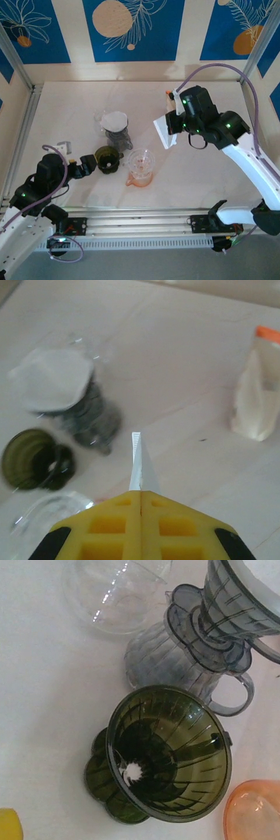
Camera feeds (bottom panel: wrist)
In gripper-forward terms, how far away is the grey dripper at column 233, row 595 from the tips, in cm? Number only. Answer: 14.0
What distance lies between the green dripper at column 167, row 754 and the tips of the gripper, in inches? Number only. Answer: 7.4
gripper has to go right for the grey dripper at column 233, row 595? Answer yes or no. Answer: Yes
